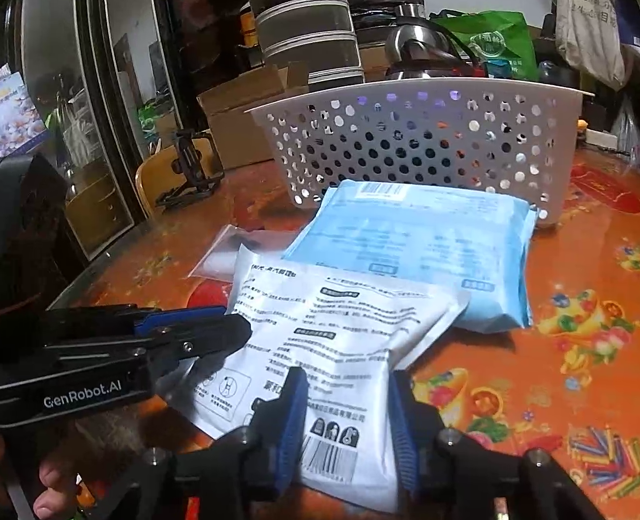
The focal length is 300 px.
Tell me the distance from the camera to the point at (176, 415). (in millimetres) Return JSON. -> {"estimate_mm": 144}
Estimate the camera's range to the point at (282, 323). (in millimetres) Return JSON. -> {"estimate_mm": 154}
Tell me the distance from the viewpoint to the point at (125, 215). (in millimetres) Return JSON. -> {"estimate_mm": 843}
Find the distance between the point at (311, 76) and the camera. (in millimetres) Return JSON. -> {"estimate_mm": 600}
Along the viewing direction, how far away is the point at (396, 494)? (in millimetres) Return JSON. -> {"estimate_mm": 79}
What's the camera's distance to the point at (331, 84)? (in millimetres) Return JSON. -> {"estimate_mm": 621}
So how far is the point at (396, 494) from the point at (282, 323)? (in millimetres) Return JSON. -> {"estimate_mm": 100}
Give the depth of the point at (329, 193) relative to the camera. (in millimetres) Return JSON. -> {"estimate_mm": 237}
